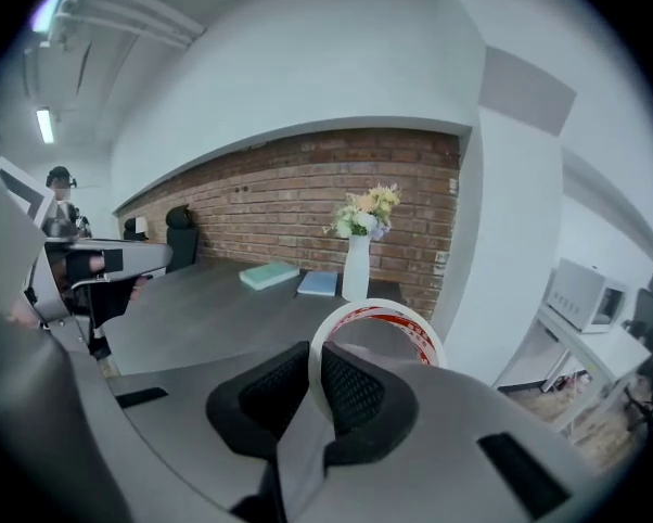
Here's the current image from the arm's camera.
the point at (323, 152) distance from lens ... 25.3in
the tape at (379, 309) distance from lens ... 4.7in
the point at (434, 161) distance from lens ... 20.8in
the point at (184, 281) distance from lens ... 24.2in
the point at (204, 231) distance from lens ... 39.1in
